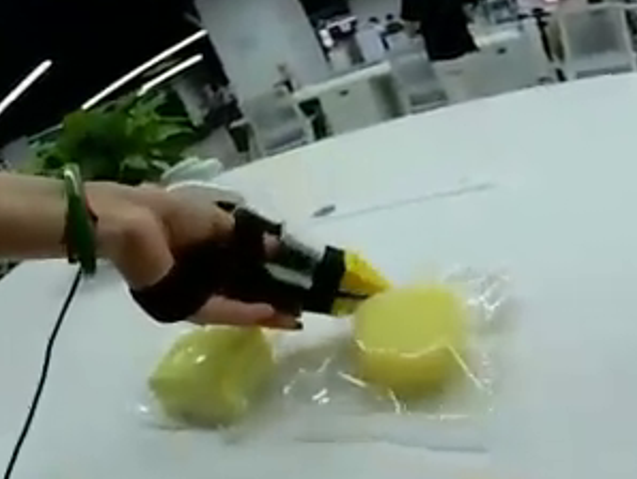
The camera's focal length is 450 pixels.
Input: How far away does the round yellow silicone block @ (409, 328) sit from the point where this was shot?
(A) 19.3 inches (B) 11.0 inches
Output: (B)
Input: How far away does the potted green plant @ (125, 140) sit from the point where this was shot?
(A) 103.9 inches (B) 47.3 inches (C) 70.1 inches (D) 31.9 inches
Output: (D)
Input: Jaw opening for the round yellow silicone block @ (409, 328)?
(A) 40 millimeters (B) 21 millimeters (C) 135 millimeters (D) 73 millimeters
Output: (D)
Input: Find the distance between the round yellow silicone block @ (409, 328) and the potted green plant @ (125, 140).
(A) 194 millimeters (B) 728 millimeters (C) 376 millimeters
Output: (B)
